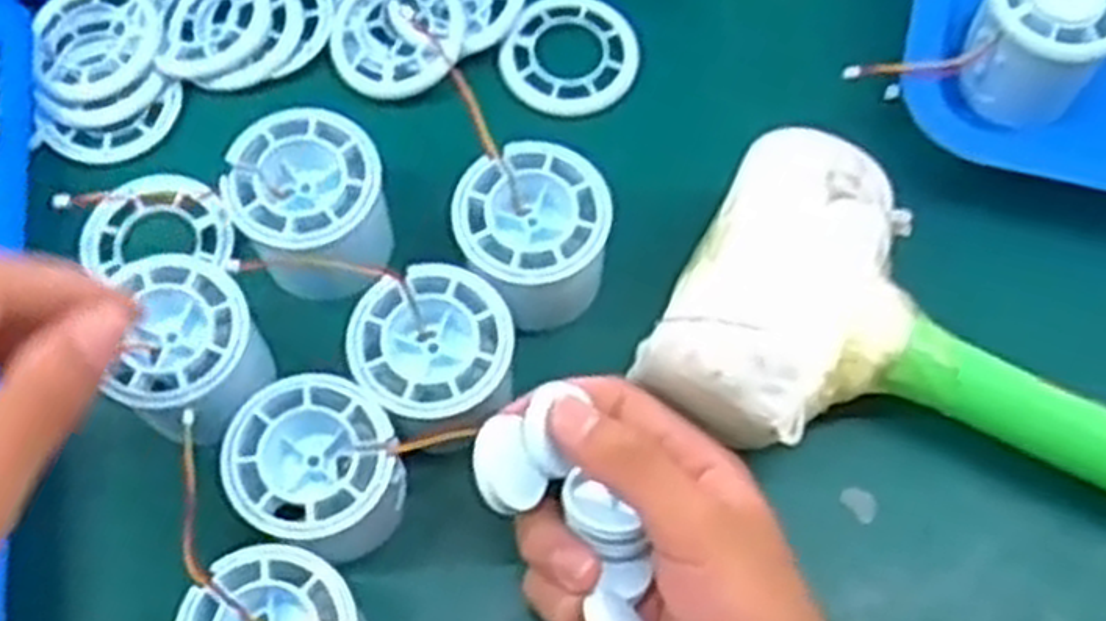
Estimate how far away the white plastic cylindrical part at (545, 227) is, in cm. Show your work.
Endpoints: (531, 140), (531, 333)
Actual size ≈ 7.2 cm
Apparent size = 333 - 140 = 193 px
Focal length ≈ 1190 px
Distance from the camera = focal length × actual size / apparent size = 1190 × 7.2 / 193 = 44.4 cm
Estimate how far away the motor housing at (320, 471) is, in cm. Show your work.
Endpoints: (335, 374), (335, 565)
Actual size ≈ 6.6 cm
Apparent size = 565 - 374 = 191 px
Distance from the camera = focal length × actual size / apparent size = 1190 × 6.6 / 191 = 41.1 cm
